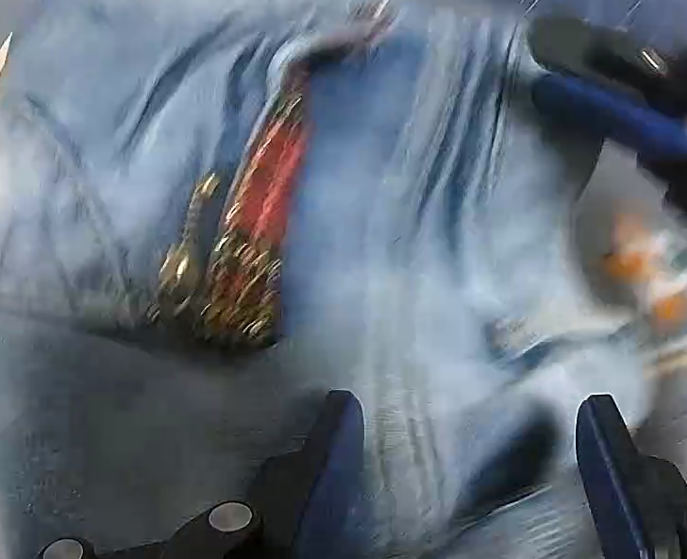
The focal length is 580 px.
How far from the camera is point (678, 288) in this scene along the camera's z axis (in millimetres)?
341

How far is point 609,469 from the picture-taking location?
8.6cm

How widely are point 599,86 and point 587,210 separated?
0.693ft

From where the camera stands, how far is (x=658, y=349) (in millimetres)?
300

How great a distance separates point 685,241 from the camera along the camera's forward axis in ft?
1.252

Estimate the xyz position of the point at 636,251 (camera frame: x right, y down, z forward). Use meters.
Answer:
(0.186, -0.018, 0.339)

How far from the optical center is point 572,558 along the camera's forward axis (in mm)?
211

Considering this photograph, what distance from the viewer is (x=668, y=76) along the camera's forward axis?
5.08 inches

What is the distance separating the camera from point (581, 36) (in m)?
0.145

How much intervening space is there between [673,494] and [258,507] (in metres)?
0.064

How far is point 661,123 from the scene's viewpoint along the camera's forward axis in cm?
14.9

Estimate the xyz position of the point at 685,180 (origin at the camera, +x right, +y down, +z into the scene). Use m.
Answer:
(0.119, -0.035, 0.178)

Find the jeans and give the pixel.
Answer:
(383,241)
